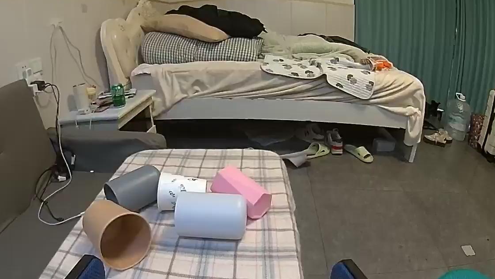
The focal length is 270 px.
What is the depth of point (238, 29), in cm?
168.7
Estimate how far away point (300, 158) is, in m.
1.598
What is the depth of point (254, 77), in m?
1.538
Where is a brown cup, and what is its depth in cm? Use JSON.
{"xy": [120, 233], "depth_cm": 43.1}
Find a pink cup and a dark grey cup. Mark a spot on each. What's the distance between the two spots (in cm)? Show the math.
Pink cup: at (230, 181), depth ≈ 46.5 cm
Dark grey cup: at (134, 189), depth ≈ 46.6 cm
Difference across the image ≈ 16.9 cm
Depth difference = 46.6 - 46.5 = 0.1 cm
Distance = sqrt(difference across the image^2 + depth difference^2) = sqrt(16.9^2 + 0.1^2) = 16.9 cm
